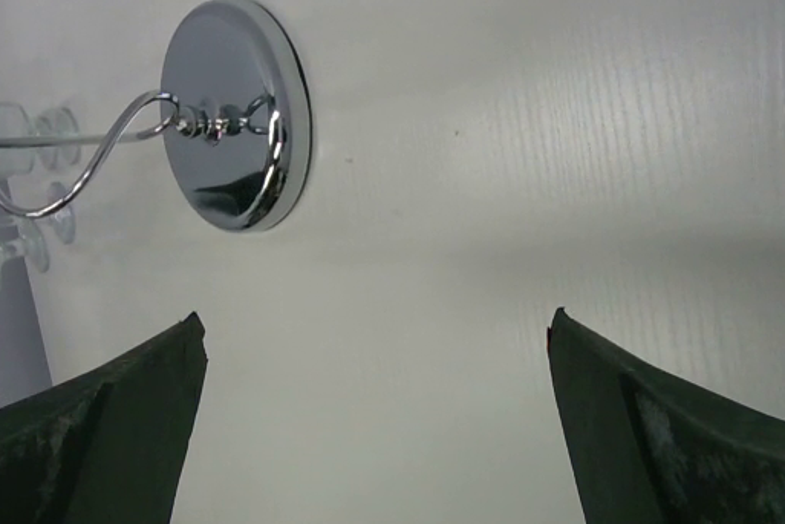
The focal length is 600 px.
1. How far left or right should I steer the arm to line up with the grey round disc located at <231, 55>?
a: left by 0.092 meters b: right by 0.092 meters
a
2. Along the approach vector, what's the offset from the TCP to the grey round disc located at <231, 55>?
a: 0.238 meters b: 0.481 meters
a
